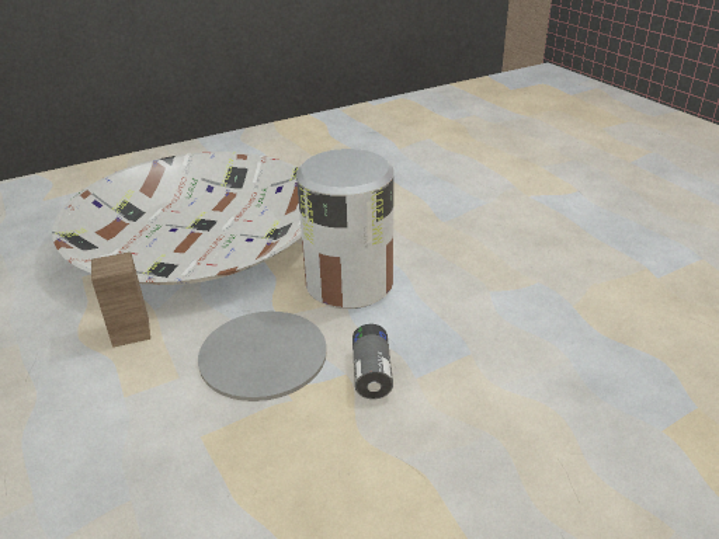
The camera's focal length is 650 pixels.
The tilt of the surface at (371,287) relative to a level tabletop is 90 deg.
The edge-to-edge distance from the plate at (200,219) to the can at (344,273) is 1.2 cm.
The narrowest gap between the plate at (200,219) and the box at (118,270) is 0.5 cm.
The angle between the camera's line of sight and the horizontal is 34 deg.
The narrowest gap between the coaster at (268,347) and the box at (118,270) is 4.4 cm.
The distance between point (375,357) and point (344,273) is 8.6 cm.
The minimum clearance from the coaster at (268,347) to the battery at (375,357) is 2.0 cm.
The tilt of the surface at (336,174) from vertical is 90 deg.
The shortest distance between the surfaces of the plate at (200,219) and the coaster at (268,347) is 3.6 cm.
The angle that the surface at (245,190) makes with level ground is 33 deg.
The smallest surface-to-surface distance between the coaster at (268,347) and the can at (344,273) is 2.3 cm.
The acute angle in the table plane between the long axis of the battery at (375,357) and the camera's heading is 2 deg.
